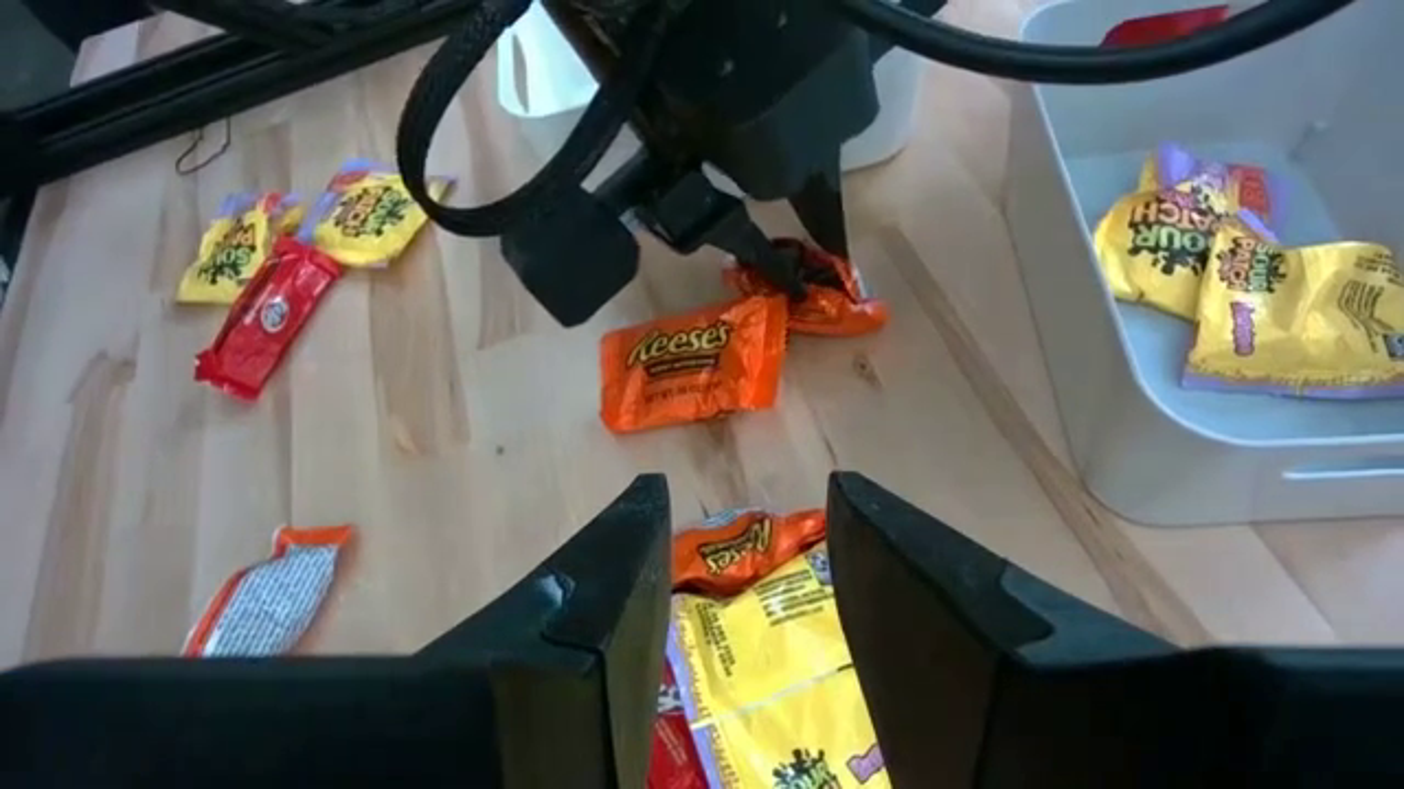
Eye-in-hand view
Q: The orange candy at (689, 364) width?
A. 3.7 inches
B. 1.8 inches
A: B.
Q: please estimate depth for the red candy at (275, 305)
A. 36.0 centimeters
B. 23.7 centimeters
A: A.
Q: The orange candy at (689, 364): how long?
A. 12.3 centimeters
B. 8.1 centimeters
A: B.
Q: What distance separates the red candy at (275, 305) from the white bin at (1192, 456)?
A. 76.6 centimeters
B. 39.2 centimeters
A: B.
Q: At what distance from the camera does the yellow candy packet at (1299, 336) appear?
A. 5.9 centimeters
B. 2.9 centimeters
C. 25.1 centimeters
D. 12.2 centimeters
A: C.
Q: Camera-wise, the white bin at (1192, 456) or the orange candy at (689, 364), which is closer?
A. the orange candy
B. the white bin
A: B.
